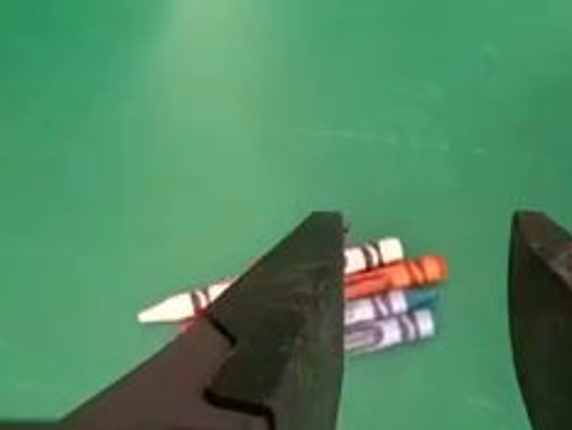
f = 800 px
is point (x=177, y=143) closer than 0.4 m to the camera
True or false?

True.

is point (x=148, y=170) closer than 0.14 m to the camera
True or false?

False.

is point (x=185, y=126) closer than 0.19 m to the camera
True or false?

False.

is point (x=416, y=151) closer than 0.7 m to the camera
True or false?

True.

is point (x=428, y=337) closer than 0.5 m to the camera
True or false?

True.

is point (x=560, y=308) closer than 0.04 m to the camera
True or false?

False.

